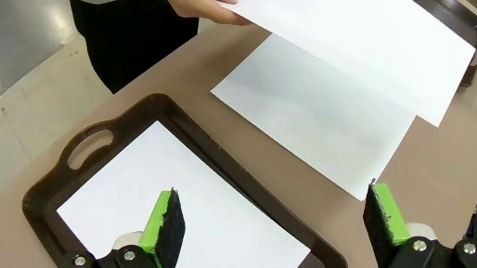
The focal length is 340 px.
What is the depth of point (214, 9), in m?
0.38
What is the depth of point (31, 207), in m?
0.37
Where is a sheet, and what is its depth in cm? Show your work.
Location: (344, 129)
Edges: (242, 62), (389, 159)
Apparent size = √((389 - 242)² + (159 - 62)²) = 176 px
Real size ≈ 30.2 cm
Depth = focal length × real size / apparent size = 340 × 30.2 / 176 = 58.3 cm
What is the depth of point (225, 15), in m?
0.38
